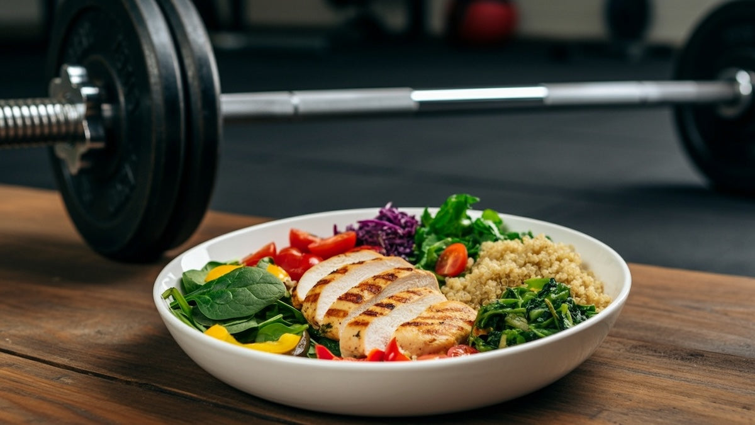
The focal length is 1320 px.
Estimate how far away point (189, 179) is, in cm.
96.0
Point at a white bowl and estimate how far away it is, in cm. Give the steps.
Pixel: (394, 378)
Endpoints: (171, 333), (601, 340)
Apparent span = sqrt((601 - 171)^2 + (340 - 333)^2) = 430 px
Actual span: about 22.5 cm
Distance = focal length * actual span / apparent span = 1320 * 22.5 / 430 = 69.1 cm
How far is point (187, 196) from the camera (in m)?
0.964
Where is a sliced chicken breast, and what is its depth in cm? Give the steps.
Pixel: (374, 296)
Endpoints: (322, 322), (425, 270)
Apparent span = sqrt((425 - 322)^2 + (322 - 270)^2) = 115 px
Actual span: about 6.6 cm
Distance = focal length * actual span / apparent span = 1320 * 6.6 / 115 = 75.8 cm
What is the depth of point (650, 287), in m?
0.956
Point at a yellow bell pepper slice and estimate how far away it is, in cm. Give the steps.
Pixel: (264, 346)
Endpoints: (204, 333), (295, 346)
Apparent span = sqrt((295 - 204)^2 + (346 - 333)^2) = 92 px
Actual span: about 5.1 cm
Distance = focal length * actual span / apparent span = 1320 * 5.1 / 92 = 73.2 cm
